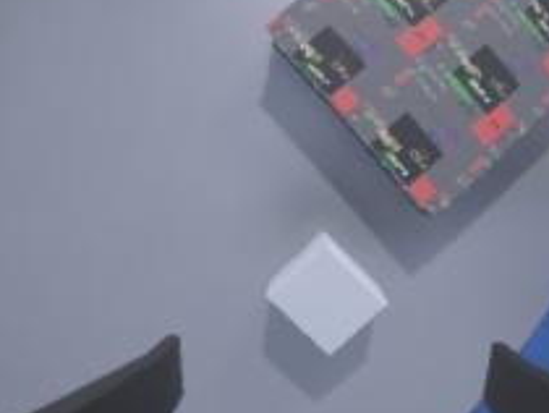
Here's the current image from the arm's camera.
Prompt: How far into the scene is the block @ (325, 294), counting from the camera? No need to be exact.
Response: 23 centimeters.

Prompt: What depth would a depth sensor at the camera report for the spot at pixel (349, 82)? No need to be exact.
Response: 23 centimeters.

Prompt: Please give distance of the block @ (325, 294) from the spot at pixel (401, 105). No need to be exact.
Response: 11 centimeters.

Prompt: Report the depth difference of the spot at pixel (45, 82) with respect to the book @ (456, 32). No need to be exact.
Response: 6 centimeters.

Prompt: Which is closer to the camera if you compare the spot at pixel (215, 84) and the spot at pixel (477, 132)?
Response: The spot at pixel (477, 132).

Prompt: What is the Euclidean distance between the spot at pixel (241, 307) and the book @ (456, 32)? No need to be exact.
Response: 21 centimeters.

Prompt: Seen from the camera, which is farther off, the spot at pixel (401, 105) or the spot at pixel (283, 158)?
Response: The spot at pixel (283, 158).

